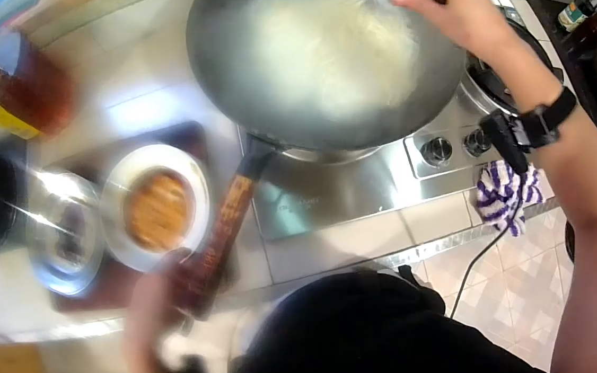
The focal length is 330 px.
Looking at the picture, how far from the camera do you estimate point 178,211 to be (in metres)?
0.488

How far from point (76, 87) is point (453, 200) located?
79.2cm

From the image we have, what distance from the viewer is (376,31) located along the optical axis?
17.97 inches

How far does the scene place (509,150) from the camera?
0.278m

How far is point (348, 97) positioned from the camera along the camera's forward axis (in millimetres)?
436

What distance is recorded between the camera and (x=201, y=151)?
53.0 centimetres

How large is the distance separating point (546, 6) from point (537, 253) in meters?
1.219

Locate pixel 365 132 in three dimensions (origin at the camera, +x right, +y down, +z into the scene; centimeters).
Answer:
(7.2, -6.0, 34.8)

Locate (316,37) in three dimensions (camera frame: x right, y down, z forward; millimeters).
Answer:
(22, -224, 452)

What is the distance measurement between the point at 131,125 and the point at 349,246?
1.490ft

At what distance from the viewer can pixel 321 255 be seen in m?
0.509

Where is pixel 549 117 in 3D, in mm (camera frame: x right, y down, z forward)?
(216, -65, 216)

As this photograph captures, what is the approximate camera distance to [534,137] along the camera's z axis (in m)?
0.243

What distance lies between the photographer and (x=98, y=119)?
1.791 feet

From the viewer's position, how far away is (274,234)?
0.521 meters

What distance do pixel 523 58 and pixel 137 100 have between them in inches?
24.53
